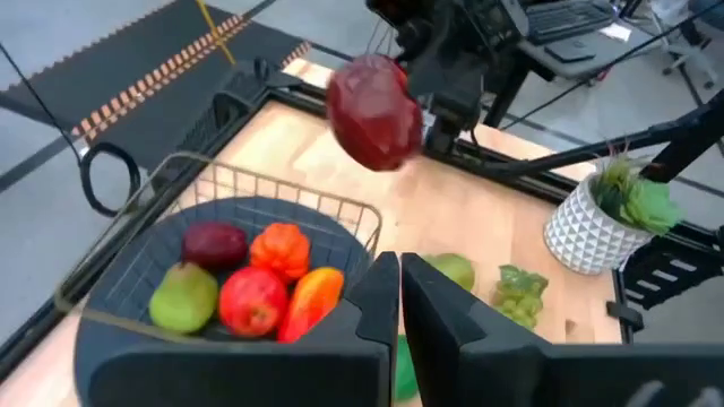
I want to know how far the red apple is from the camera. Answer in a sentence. The red apple sits about 41.0 cm away.
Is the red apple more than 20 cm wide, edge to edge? no
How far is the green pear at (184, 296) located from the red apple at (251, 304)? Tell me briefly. ~7.4 cm
